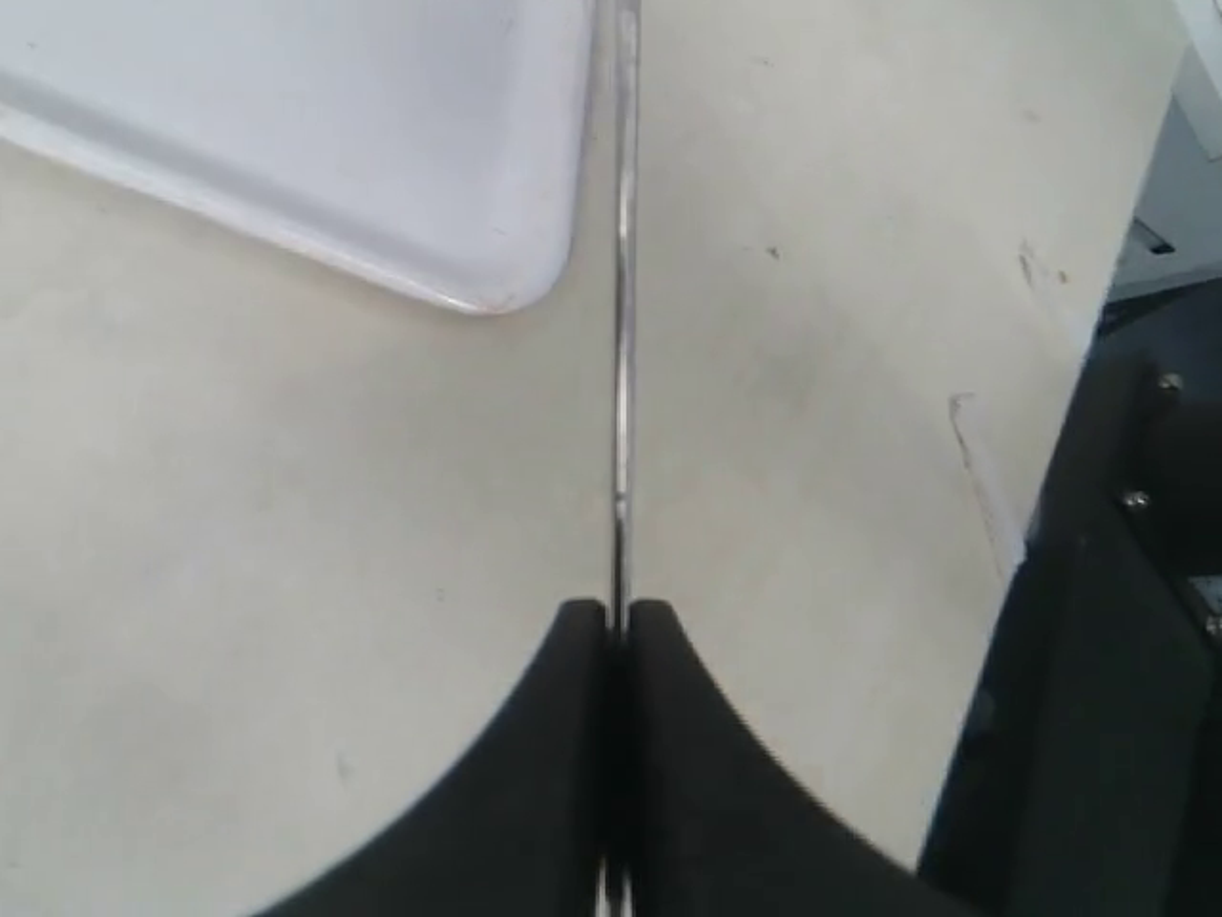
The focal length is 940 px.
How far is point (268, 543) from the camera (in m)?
0.189
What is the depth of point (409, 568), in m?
0.206
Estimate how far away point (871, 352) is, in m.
0.328
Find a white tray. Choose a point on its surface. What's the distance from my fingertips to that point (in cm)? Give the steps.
Where the fingertips would meet: at (621, 666), depth ≈ 12.0 cm
White tray: at (388, 138), depth ≈ 22.7 cm
Ahead = object depth − fingertip depth = 22.7 − 12.0 = 10.7 cm
Right of the fingertips ≈ -5.4 cm
Down from the fingertips ≈ -9.8 cm
Straight-line distance = √(ahead² + right² + down²) = √(10.7² + (-5.4)² + (-9.8)²) = 15.5 cm
